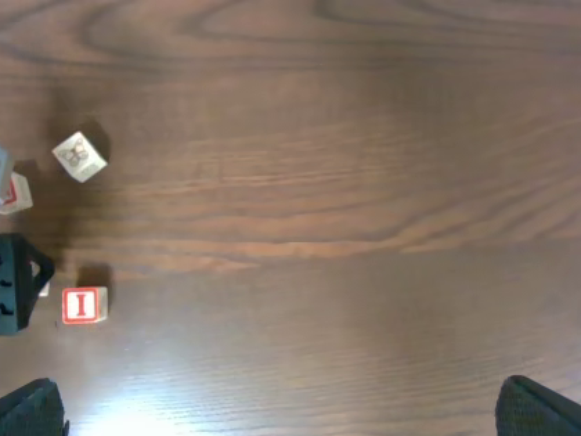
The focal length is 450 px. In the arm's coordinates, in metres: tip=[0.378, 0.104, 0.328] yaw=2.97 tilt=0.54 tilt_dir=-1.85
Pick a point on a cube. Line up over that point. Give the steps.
Cube: at (18, 202)
Going straight down, the gripper lands at: (252, 323)
Offset right in the picture ~ -0.213 m
Offset up in the picture ~ 0.106 m
Picture right, in the arm's axes = (cos(yaw), sin(yaw)) = (cos(2.97), sin(2.97)) = (-0.985, 0.171)
Picture up, in the arm's axes = (-sin(yaw), cos(yaw)) = (-0.171, -0.985)
Move = offset right * picture right + offset up * picture up = -0.213 * (-0.985, 0.171) + 0.106 * (-0.171, -0.985) = (0.192, -0.141) m
New position = tip + move = (0.378, 0.104) + (0.192, -0.141) = (0.570, -0.037) m
Length of the move = sqrt(0.192**2 + (-0.141)**2) = 0.238 m
Lined up before the move (within 0.02 m)? 0.238 >= 0.02, so no
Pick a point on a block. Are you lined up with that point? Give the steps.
Block: at (79, 158)
Going straight down, the gripper lands at: (252, 323)
Offset right in the picture ~ -0.157 m
Offset up in the picture ~ 0.146 m
Picture right, in the arm's axes = (cos(yaw), sin(yaw)) = (cos(2.97), sin(2.97)) = (-0.985, 0.171)
Picture up, in the arm's axes = (-sin(yaw), cos(yaw)) = (-0.171, -0.985)
Move = offset right * picture right + offset up * picture up = -0.157 * (-0.985, 0.171) + 0.146 * (-0.171, -0.985) = (0.130, -0.171) m
New position = tip + move = (0.378, 0.104) + (0.130, -0.171) = (0.508, -0.067) m
Length of the move = sqrt(0.130**2 + (-0.171)**2) = 0.215 m
Lined up (within 0.02 m)? 0.215 >= 0.02, so no
